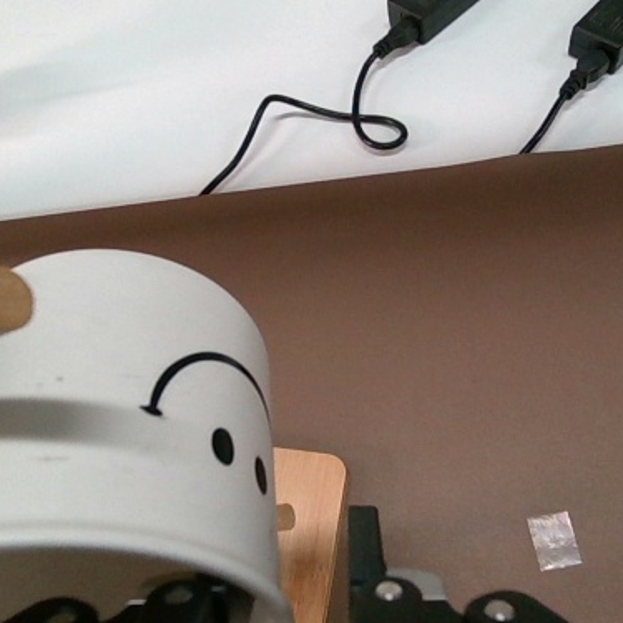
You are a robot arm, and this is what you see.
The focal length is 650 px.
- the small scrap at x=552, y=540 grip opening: 2.4 cm
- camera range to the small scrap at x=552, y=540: 37.2 cm
